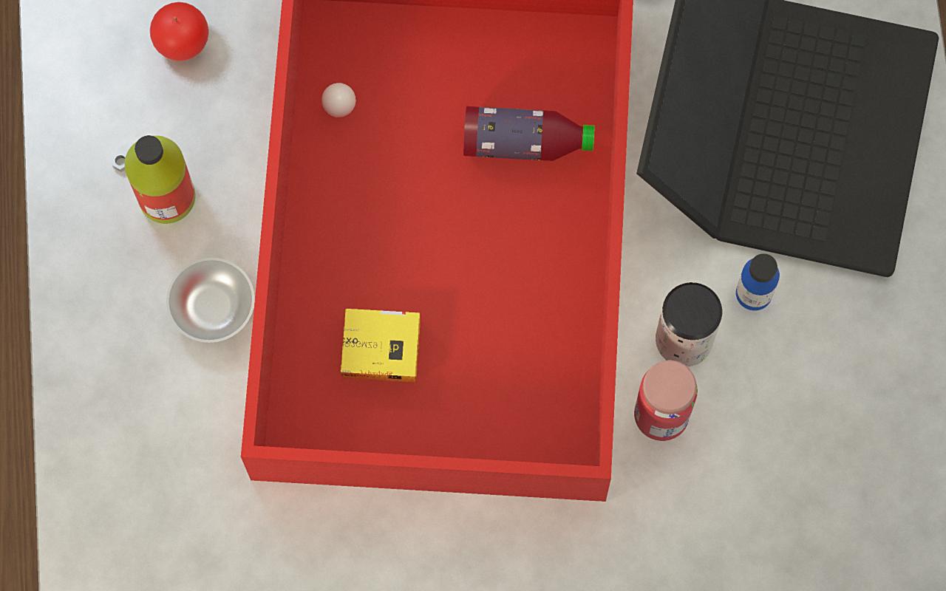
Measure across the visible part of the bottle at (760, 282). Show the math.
Physical size ≈ 4.1 cm
Edge pixels: (741, 275), (775, 288)
Size in pixels = √((775 - 741)² + (288 - 275)²) = 36 px
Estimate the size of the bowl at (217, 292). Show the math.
Physical size ≈ 9.9 cm
Edge pixels: (180, 330), (241, 269)
Size in pixels = √((241 - 180)² + (330 - 269)²) = 86 px
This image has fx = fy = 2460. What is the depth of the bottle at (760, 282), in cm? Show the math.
Depth = focal length · physical size / size in pixels = 2460 · 4.1 / 36 = 280.2 cm
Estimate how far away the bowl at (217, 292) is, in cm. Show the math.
Depth = focal length · physical size / size in pixels = 2460 · 9.9 / 86 = 283.2 cm
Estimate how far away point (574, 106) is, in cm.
289.3
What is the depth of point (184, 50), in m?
2.869
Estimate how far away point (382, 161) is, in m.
2.875
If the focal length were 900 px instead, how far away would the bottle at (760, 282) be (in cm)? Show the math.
Depth = focal length · physical size / size in pixels = 900 · 4.1 / 36 = 102.5 cm
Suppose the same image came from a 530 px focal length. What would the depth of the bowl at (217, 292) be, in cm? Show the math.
Depth = focal length · physical size / size in pixels = 530 · 9.9 / 86 = 61.0 cm
